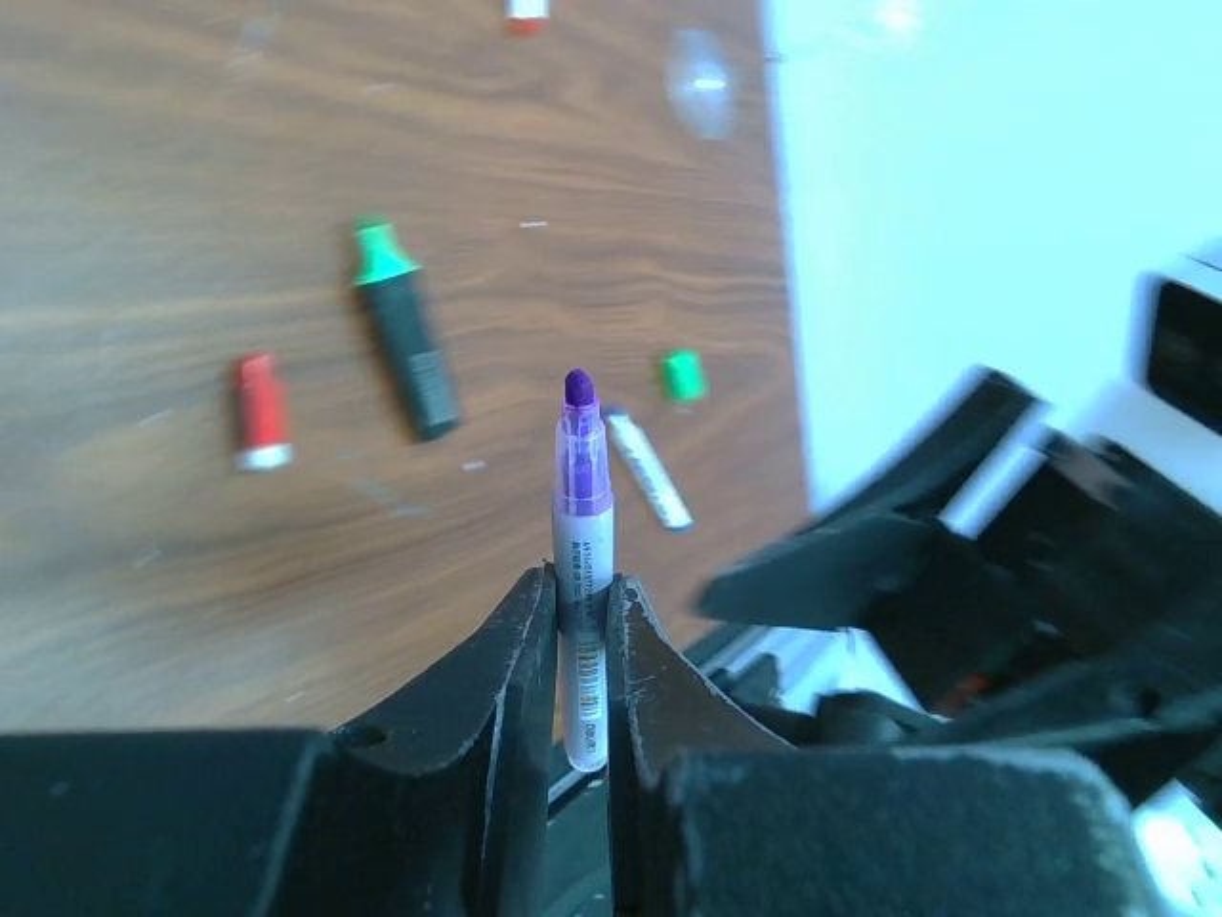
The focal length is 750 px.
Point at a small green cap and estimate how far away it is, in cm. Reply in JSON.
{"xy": [684, 383], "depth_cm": 51.7}
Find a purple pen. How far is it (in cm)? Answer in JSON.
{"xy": [583, 501], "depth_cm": 12.8}
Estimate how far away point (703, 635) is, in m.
0.554
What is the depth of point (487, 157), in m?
0.381
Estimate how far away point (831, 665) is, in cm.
76.0
